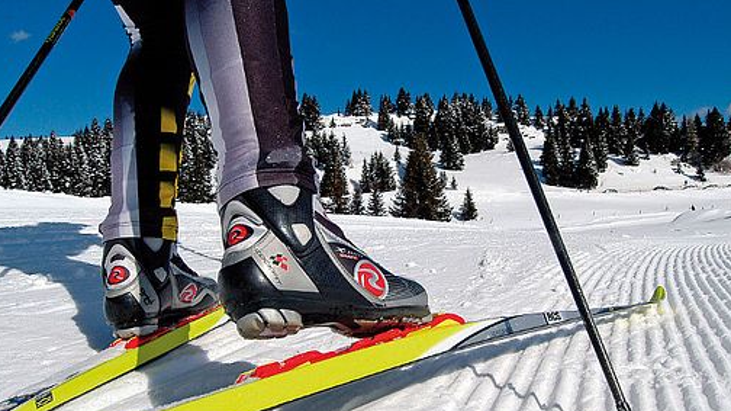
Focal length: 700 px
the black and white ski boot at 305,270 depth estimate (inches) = 35.6
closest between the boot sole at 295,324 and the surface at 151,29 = boot sole at 295,324
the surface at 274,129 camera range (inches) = 35.6
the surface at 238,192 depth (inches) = 35.5
